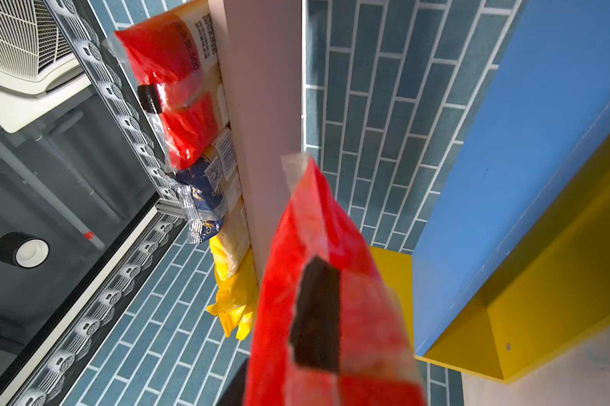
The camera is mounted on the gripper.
| the red spaghetti pack seen at (169,45) left or right of hand | Left |
| the red spaghetti pack seen at (169,45) distance along gripper axis | 13 cm |
